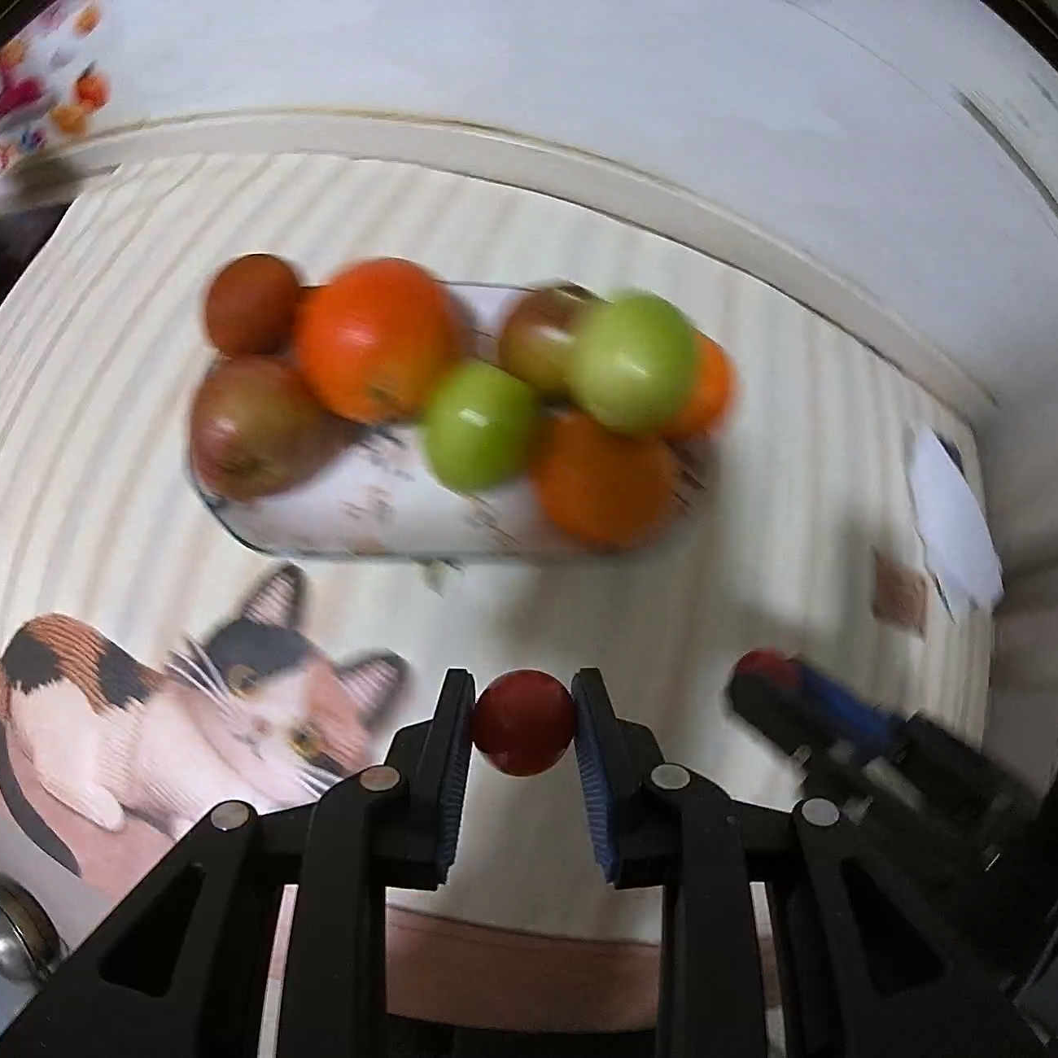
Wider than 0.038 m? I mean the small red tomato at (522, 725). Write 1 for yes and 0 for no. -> 0
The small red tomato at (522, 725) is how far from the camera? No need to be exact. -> roughly 11 cm
